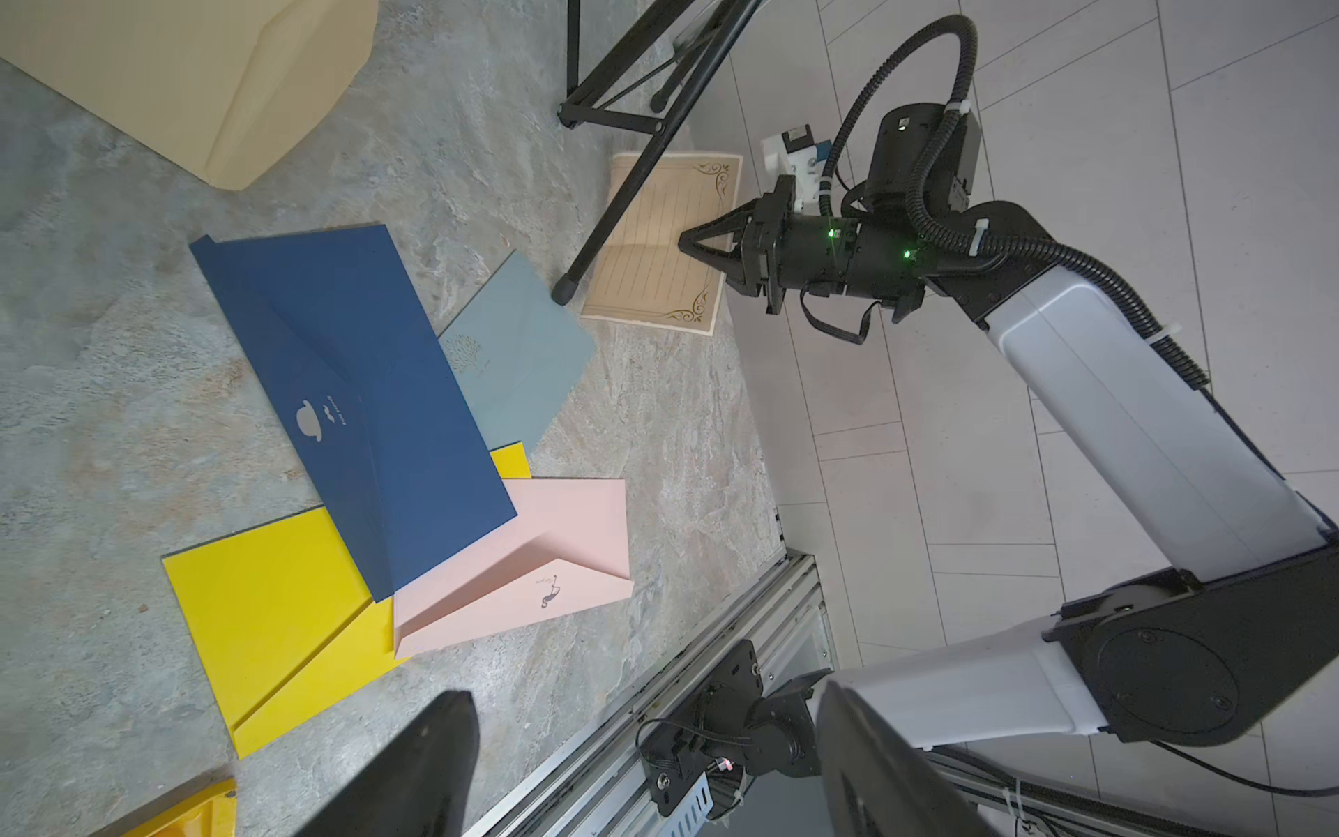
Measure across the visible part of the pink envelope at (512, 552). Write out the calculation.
Actual size ≈ 19.4 cm
Edges: (417, 578), (626, 522)
Apparent size = √((626 − 417)² + (578 − 522)²) = 216 px
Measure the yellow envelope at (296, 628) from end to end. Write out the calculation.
Actual size ≈ 10.9 cm
Edges: (257, 527), (327, 707)
Apparent size = √((327 − 257)² + (707 − 527)²) = 193 px
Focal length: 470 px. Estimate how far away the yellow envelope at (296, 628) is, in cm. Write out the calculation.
Depth = focal length × actual size / apparent size = 470 × 10.9 / 193 = 26.5 cm
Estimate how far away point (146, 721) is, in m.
0.229
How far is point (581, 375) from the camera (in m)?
0.448
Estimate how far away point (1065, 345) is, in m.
0.295
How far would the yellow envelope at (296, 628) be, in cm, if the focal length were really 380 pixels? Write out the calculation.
Depth = focal length × actual size / apparent size = 380 × 10.9 / 193 = 21.5 cm
